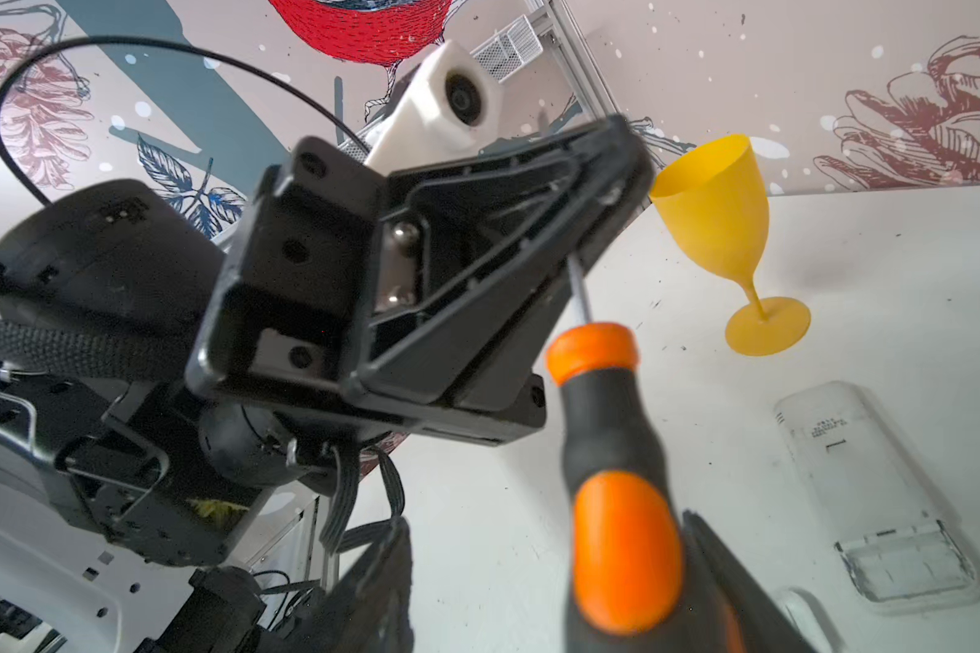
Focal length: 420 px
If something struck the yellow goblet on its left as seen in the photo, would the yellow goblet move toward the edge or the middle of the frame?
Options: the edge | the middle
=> the edge
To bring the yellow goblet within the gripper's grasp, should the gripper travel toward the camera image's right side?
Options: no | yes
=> yes
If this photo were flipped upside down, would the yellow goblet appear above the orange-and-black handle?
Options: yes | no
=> no
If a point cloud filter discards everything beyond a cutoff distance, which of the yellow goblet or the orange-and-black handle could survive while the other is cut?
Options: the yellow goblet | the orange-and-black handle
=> the orange-and-black handle
